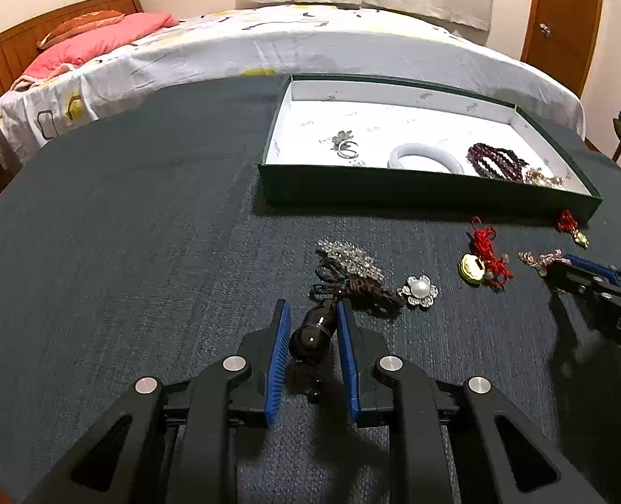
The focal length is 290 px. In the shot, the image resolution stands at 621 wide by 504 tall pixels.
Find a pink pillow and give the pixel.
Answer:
[98,41]

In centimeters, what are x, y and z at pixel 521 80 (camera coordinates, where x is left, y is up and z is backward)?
(-47.3, 37.6, -43.1)

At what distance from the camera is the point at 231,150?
254 mm

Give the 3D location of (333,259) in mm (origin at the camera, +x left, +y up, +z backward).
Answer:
(-13, -4, -170)

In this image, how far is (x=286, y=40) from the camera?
1.510 ft

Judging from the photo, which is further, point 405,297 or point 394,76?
point 394,76

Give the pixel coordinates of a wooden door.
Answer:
(563, 1)

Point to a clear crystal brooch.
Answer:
[350, 255]

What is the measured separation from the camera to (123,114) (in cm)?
34.7

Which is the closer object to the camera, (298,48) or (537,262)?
(537,262)

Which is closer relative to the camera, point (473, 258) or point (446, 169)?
point (473, 258)

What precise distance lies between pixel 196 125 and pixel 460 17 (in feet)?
6.438

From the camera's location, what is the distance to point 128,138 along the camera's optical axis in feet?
0.948

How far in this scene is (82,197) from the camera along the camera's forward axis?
0.714ft

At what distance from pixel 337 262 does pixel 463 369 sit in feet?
0.309

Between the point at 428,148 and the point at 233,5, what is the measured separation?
197.5 cm

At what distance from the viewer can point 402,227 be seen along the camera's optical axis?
190 mm

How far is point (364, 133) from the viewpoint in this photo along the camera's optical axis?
0.893 feet

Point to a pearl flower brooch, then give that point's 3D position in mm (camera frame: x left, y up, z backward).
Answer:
(418, 291), at (-60, -23, -152)

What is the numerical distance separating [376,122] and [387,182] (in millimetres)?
146

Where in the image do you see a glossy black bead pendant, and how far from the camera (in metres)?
(313, 334), 0.109 metres

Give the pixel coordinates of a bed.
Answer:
(314, 43)

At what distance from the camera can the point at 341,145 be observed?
25.2 cm
